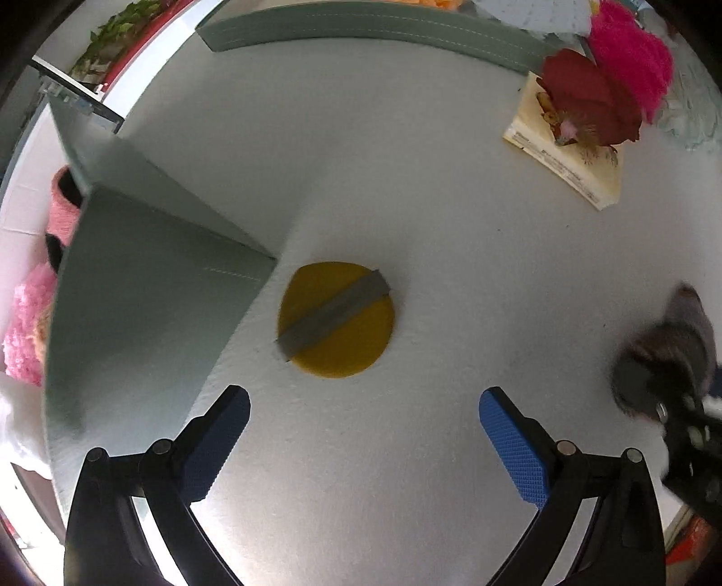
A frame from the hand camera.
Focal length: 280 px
Query: What width must the gripper clear to close on the grey strap, in millimeters?
Result: I'd say 13 millimeters.
Query: Could you tell me how long the grey strap is in the real world, in millimeters?
Result: I'd guess 59 millimeters.
Query: Find the distance between the grey strap and the camera. Answer in millimeters.
Result: Roughly 126 millimeters from the viewpoint.
